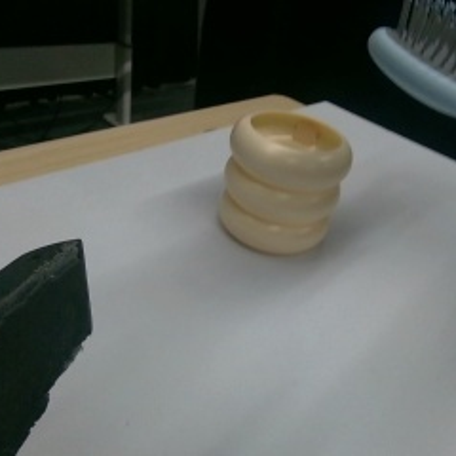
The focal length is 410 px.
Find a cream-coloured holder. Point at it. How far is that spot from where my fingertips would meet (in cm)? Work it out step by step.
Where the fingertips would meet: at (287, 255), depth ≈ 11.4 cm
Cream-coloured holder: at (285, 181), depth ≈ 31.3 cm
Ahead = object depth − fingertip depth = 31.3 − 11.4 = 19.9 cm
Right of the fingertips ≈ 1.5 cm
Down from the fingertips ≈ -4.3 cm
Straight-line distance = √(ahead² + right² + down²) = √(19.9² + 1.5² + (-4.3)²) = 20.4 cm
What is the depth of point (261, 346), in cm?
28.3
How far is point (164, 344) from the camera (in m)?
0.269
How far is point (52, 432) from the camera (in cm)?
21.3
